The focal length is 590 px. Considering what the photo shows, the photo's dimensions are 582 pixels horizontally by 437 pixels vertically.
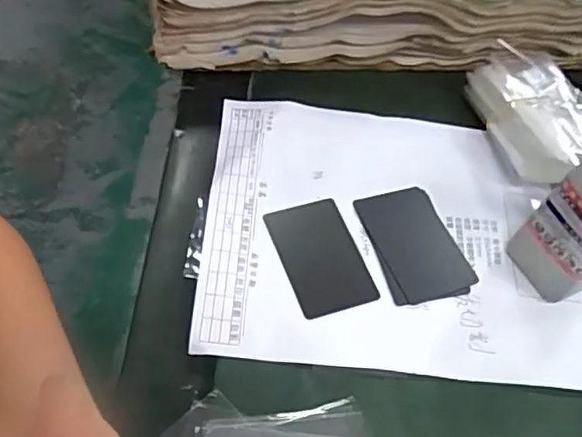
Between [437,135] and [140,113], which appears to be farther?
[140,113]

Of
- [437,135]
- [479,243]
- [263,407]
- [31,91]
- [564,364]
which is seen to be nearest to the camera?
[263,407]

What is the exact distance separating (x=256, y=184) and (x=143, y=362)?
149 millimetres

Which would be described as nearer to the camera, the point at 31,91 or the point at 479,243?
the point at 479,243

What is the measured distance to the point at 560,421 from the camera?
35.3cm

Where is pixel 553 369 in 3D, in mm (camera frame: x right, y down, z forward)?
(163, 96, 373)

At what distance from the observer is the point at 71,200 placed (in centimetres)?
137.3

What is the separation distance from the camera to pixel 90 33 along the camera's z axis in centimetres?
169.0

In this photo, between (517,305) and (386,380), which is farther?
(517,305)

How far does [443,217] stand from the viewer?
0.44 metres

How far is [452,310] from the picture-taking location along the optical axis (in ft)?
1.29

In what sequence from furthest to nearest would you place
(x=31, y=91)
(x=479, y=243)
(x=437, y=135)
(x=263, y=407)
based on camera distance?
1. (x=31, y=91)
2. (x=437, y=135)
3. (x=479, y=243)
4. (x=263, y=407)

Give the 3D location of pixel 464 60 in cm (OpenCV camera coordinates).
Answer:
(14.1, -12.7, 51.7)

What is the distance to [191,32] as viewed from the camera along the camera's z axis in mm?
469

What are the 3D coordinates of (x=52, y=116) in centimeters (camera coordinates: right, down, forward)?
(-60.3, -25.1, 149.7)

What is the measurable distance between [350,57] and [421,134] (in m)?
0.09

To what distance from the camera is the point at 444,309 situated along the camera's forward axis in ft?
1.29

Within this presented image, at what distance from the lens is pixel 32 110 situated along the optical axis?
1.50 m

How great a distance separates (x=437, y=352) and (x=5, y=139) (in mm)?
1368

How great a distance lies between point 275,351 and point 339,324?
0.151 feet

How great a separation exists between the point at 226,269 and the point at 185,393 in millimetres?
84

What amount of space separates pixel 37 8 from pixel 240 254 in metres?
1.62

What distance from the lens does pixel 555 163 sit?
44.3 centimetres
